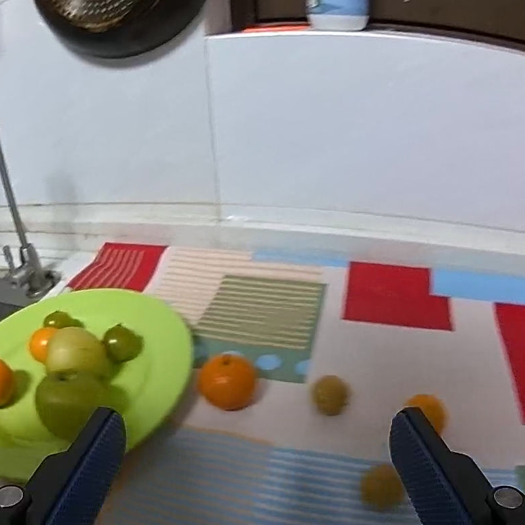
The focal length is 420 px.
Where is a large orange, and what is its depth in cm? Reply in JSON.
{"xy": [227, 375], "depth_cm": 27.7}
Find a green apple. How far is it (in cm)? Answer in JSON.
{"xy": [66, 399], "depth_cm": 23.9}
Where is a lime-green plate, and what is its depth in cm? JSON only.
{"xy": [6, 443], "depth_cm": 24.8}
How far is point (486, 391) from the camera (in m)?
0.285
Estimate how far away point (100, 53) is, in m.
0.369
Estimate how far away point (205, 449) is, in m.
0.260
